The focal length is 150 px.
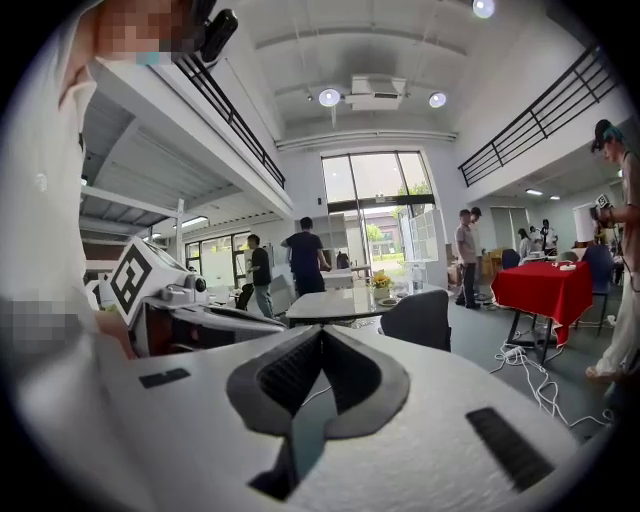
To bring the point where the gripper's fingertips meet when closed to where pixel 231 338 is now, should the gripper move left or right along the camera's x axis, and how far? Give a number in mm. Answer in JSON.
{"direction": "left", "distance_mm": 67}

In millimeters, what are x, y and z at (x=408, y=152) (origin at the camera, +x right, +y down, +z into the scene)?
(3000, -3432, 4248)

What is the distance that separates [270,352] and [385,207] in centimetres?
491.0

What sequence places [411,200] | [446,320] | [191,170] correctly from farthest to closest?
1. [411,200]
2. [191,170]
3. [446,320]

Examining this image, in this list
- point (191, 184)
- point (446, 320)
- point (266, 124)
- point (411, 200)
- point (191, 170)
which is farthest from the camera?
point (411, 200)

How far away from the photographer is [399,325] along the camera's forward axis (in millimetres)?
744

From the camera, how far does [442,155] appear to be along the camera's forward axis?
12.276 ft

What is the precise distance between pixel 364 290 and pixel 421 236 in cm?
311.9

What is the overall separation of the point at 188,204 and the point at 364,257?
4.693m

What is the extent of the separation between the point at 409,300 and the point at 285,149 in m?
5.184

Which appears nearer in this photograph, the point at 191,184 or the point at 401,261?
the point at 191,184

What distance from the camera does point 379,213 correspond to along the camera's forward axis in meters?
4.412

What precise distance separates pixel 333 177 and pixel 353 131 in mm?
1526

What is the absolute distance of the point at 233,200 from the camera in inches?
121.15

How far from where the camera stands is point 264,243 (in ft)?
14.042

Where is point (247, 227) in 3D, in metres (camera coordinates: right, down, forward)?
(-2.341, -0.755, 4.435)

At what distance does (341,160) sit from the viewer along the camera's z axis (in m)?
4.441

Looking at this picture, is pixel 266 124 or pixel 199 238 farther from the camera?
pixel 199 238

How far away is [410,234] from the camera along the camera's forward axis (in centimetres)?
402.5

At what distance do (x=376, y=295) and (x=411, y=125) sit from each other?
5647mm

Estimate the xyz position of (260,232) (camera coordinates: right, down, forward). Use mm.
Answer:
(-1843, -570, 4322)

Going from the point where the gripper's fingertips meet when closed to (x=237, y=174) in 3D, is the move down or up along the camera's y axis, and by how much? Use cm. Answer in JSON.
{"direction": "up", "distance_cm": 115.5}

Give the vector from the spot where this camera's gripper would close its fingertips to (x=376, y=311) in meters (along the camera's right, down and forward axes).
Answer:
(0.336, 0.309, 0.736)

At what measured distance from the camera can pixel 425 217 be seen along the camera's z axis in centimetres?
320.1

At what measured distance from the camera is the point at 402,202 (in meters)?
4.214

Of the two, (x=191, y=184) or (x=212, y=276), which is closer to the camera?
(x=191, y=184)

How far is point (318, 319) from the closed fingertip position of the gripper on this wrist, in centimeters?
86.6
